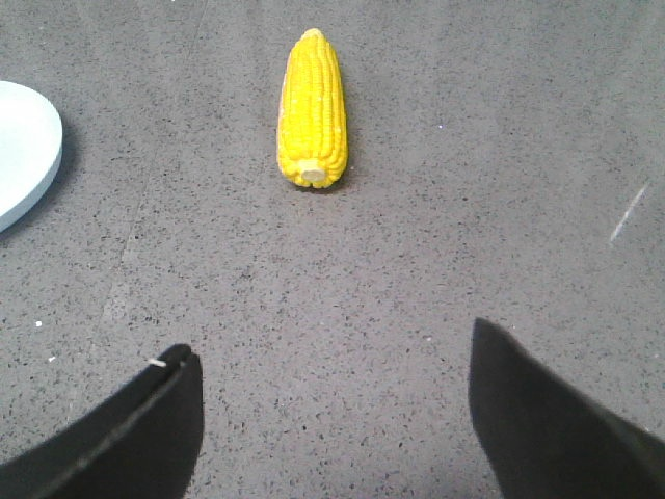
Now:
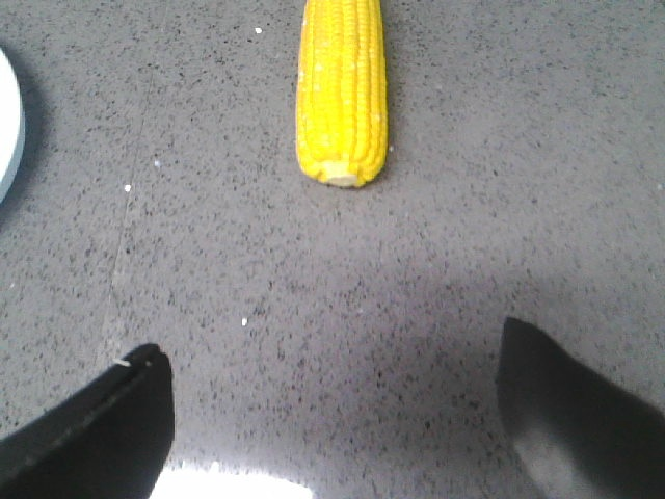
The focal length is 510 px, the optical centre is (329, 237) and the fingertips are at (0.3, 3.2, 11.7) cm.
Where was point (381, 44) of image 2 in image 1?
[341, 93]
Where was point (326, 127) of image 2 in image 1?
[300, 133]
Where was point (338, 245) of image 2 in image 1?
[311, 230]
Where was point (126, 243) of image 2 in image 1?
[136, 232]
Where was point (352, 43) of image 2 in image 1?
[319, 86]
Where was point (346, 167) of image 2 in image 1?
[316, 163]
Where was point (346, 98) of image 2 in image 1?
[315, 116]
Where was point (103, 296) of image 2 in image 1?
[113, 268]
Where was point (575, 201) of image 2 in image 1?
[496, 198]
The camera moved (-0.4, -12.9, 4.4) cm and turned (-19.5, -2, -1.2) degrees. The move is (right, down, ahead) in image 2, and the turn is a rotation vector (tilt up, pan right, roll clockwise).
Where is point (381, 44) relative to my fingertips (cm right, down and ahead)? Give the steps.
In image 1: (341, 93)
Lens distortion: small
Corrected for the turn = (341, 93) rotated by (19.5, 2, 1.2) degrees = (368, -124)
Shift in y = -124 − 44 = -168 px
Pixels from centre = -124 − 237 = -361 px
Depth = (focal length × move down − pixels from centre × move ahead) / shift = (510 × (-12.9) − (-361) × 4.4) / (-168) = (-6579 − (-1588.4)) / (-168) = -4990.6 / (-168) = 29.7 cm
Right of the camera = (x − centre x) × depth / focal length = (381 − 329) × 29.7 / 510 = 3.0 cm
Down from the camera = (y − centre y) × depth / focal length = (44 − 237) × 29.7 / 510 = -11.2 cm
From the fingertips = (right, down, depth) − fingertips = (3.0, -11.2, 29.7) − (0.3, 3.2, 11.7) = (2.7, -14.4, 18.0) cm
Would the fingertips close on that exact spot? no
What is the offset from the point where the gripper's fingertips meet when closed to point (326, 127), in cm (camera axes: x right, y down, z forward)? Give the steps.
In image 1: (300, 133)
Lens distortion: small
Corrected for the turn = (300, 133) rotated by (19.5, 2, 1.2) degrees = (320, -70)
Shift in y = -70 − 127 = -197 px
Pixels from centre = -70 − 237 = -307 px
Depth = (focal length × move down − pixels from centre × move ahead) / shift = (510 × (-12.9) − (-307) × 4.4) / (-197) = (-6579 − (-1350.8)) / (-197) = -5228.2 / (-197) = 26.5 cm
Right of the camera = (x − centre x) × depth / focal length = (326 − 329) × 26.5 / 510 = -0.2 cm
Down from the camera = (y − centre y) × depth / focal length = (127 − 237) × 26.5 / 510 = -5.7 cm
From the fingertips = (right, down, depth) − fingertips = (-0.2, -5.7, 26.5) − (0.3, 3.2, 11.7) = (-0.5, -8.9, 14.8) cm
Would the fingertips close on that exact spot? no
